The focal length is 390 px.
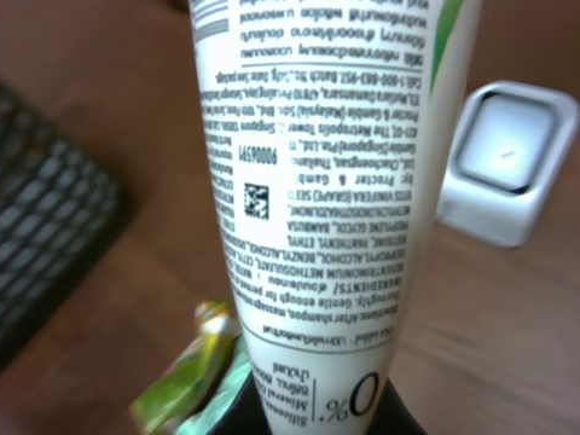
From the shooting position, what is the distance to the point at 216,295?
1.525 feet

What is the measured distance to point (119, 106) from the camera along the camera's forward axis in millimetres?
706

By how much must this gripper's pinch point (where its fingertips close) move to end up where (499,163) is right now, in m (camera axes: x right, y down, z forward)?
(0.174, -0.081, 0.230)

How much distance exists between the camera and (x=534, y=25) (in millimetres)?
388

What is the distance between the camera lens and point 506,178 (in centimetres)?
32.0

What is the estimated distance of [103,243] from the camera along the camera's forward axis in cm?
54.9

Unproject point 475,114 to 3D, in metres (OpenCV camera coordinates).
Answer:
(0.167, -0.093, 0.340)

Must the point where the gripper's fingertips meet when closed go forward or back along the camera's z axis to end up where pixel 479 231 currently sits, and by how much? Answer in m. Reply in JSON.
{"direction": "forward", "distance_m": 0.268}

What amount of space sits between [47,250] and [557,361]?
551 millimetres

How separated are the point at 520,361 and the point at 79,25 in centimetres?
94.1

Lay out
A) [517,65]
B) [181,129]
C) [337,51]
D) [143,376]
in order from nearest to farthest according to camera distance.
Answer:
[337,51] → [517,65] → [143,376] → [181,129]

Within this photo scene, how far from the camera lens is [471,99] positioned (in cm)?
34.3

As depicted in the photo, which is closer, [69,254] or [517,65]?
[517,65]

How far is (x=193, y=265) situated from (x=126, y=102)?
37.3 cm

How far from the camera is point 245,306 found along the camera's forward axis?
63mm

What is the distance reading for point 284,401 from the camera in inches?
2.40

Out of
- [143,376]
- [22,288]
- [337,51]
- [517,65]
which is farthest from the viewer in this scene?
[22,288]

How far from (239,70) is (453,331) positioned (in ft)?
1.17

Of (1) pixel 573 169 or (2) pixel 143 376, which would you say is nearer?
(1) pixel 573 169

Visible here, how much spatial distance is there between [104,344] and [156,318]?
78 millimetres

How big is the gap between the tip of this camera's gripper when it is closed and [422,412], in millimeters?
294

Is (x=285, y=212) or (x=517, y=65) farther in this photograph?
(x=517, y=65)

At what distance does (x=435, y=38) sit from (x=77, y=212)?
51.9 centimetres

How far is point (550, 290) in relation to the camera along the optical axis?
331 mm

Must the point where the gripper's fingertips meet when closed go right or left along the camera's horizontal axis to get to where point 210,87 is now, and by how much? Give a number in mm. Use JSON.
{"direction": "left", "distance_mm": 18}

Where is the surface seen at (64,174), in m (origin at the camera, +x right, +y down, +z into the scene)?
(-0.253, -0.048, 0.458)

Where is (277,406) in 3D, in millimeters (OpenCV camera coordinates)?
(-2, 29, 61)
